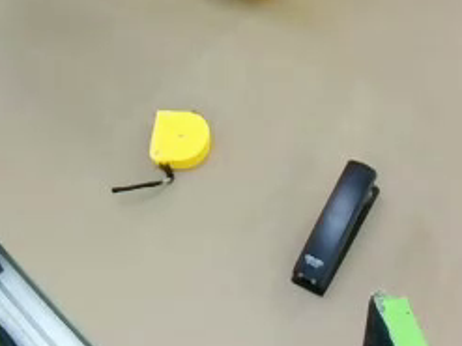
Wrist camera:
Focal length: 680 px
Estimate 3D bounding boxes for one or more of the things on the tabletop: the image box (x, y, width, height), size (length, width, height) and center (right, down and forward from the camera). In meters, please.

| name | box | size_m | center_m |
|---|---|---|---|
| black stapler | [292, 161, 88, 135] | [0.114, 0.034, 0.053] | [0.094, 0.054, 0.596] |

